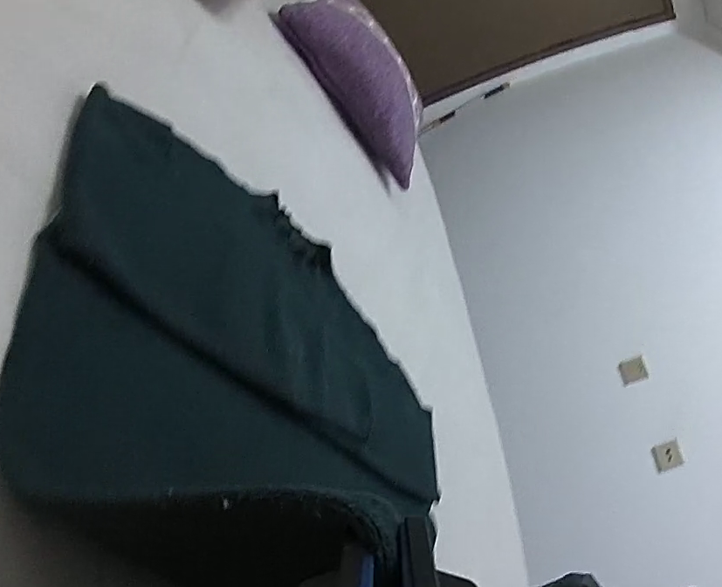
Between the surface at <629, 203> and the surface at <58, 264>, the more distant from the lens is the surface at <629, 203>.
Relative to the camera, the surface at <128, 322> sits at a depth of 11.2 in.
Looking through the camera, the surface at <319, 291> is about 21.6 in away.
In this image, the depth of the surface at <4, 360> is roughly 8.0 in.
Measured from the camera, the surface at <584, 72> is 106.0 in away.
The distance between the lens and the surface at <548, 107> is 104.2 in.
